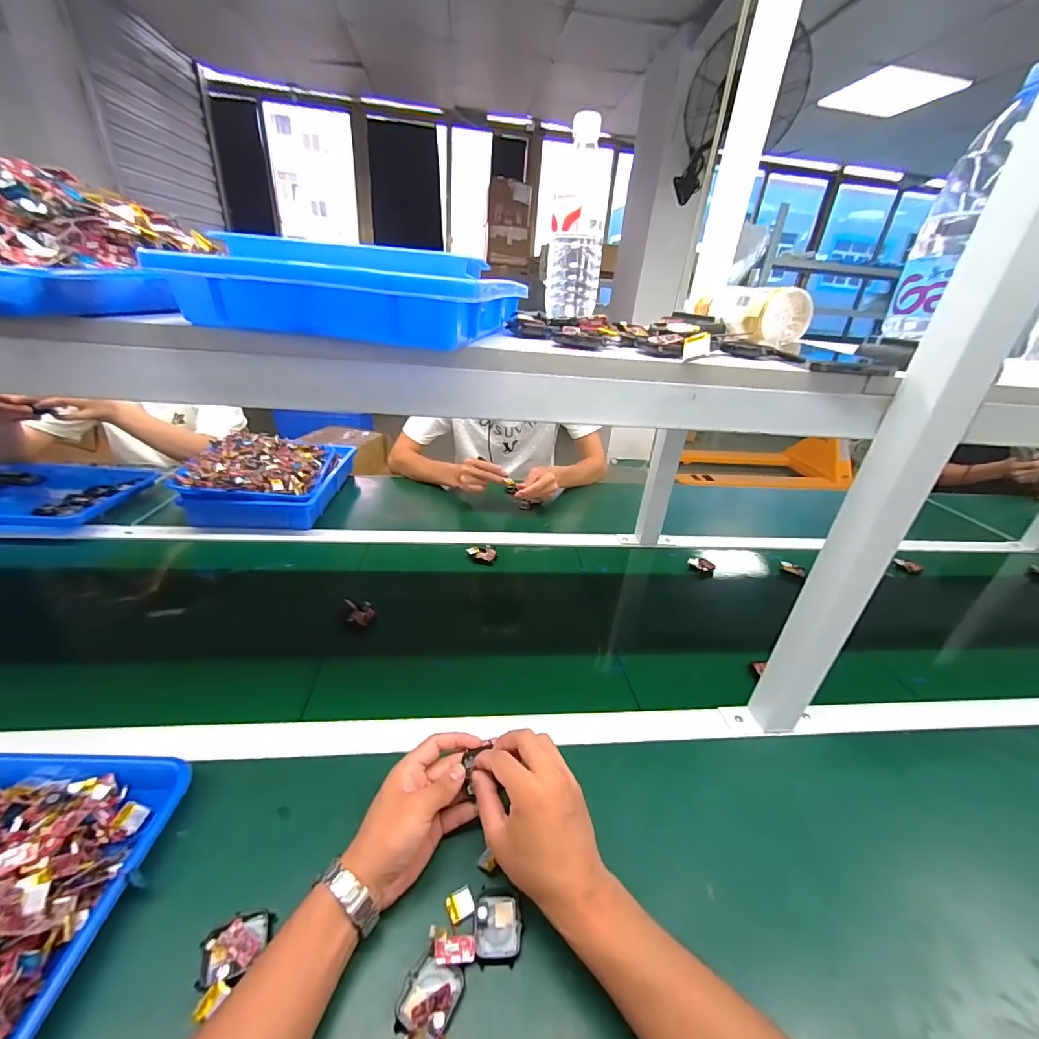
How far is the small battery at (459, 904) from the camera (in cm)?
36.8
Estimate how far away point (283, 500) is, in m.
0.92
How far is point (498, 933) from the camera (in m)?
0.35
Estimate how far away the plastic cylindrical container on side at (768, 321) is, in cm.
57.6
